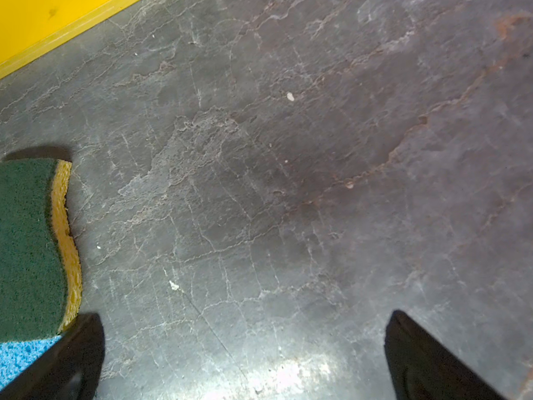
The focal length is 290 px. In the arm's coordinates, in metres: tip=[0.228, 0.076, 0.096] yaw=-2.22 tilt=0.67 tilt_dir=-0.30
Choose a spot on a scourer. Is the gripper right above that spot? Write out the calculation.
Scourer: pixel (12, 249)
Going straight down, the gripper lands at: (273, 276)
Offset right in the image ≈ -0.169 m
Offset up in the image ≈ 0.013 m
Image right, in the arm's axes = (cos(yaw), sin(yaw)) = (cos(-2.22), sin(-2.22)) = (-0.605, -0.797)
Image up, in the arm's axes = (-sin(yaw), cos(yaw)) = (0.797, -0.605)
Move = offset right × image right + offset up × image up = -0.169 × (-0.605, -0.797) + 0.013 × (0.797, -0.605) = (0.113, 0.127) m
Target = tip + move = (0.228, 0.076) + (0.113, 0.127) = (0.341, 0.203) m
Distance to move = √(0.113² + 0.127²) = 0.170 m
Lined up (within 0.02 m)? 0.170 ≥ 0.02, so no
